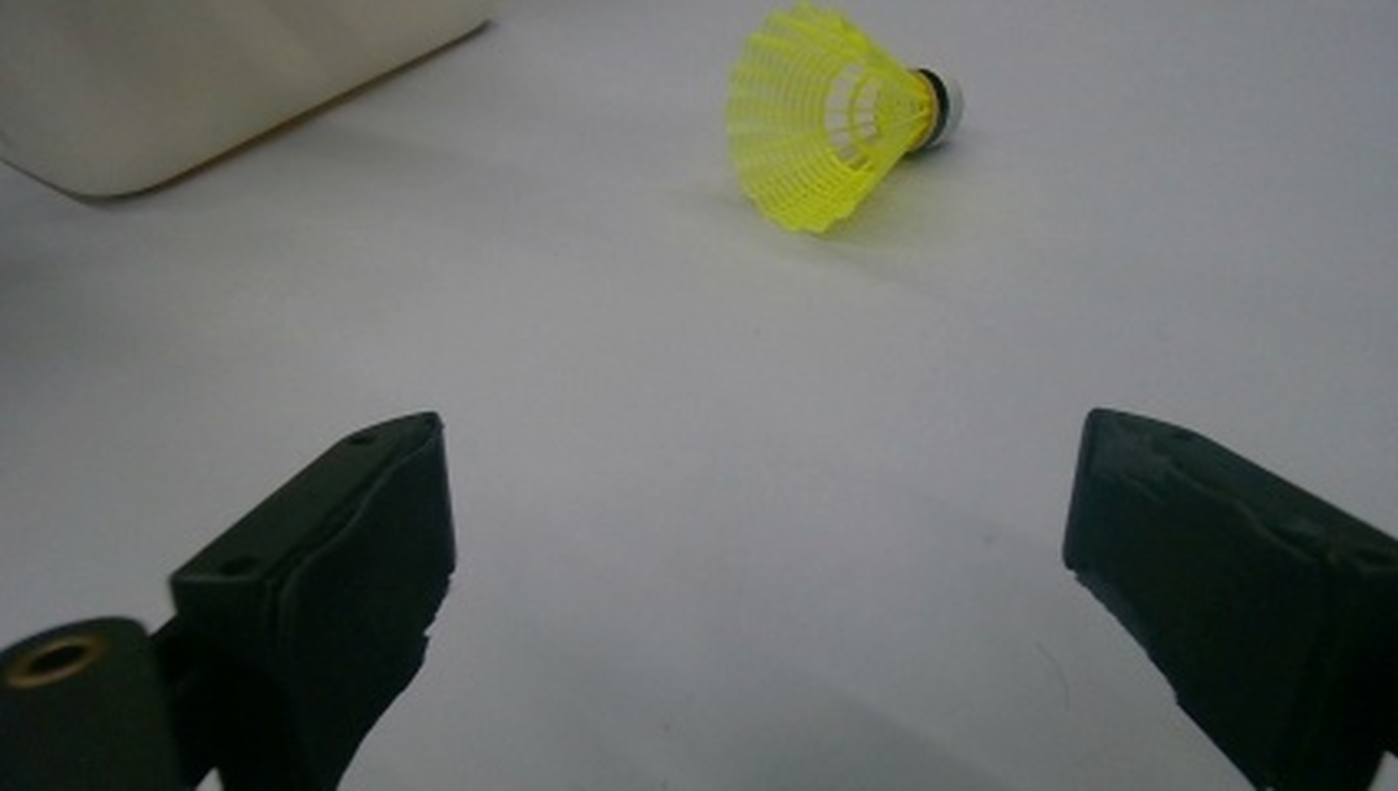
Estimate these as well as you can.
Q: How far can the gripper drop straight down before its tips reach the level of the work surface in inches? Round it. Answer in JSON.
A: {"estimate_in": 2}
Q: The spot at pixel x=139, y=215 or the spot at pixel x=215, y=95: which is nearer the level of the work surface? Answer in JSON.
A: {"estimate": "spot at pixel x=139, y=215"}
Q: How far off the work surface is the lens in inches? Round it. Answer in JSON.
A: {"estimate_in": 5}
